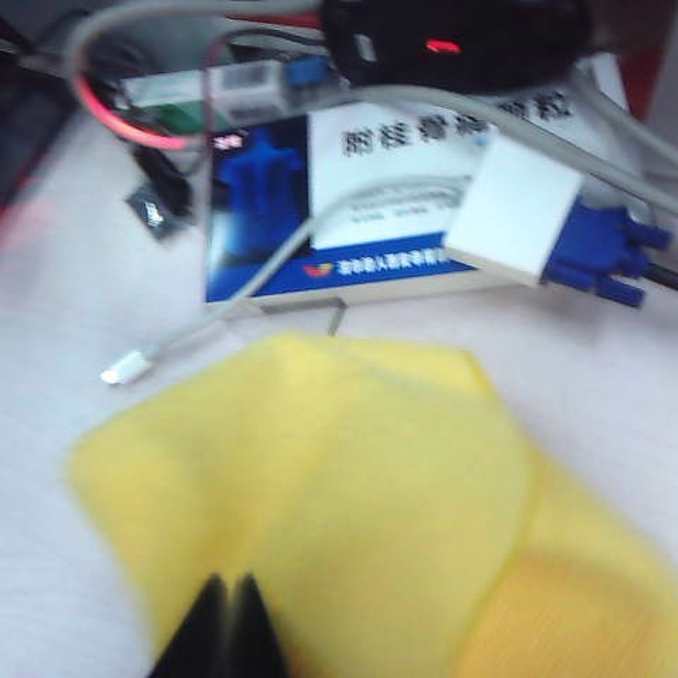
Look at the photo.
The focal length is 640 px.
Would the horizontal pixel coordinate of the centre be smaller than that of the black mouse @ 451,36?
Yes.

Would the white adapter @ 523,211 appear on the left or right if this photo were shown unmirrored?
Right.

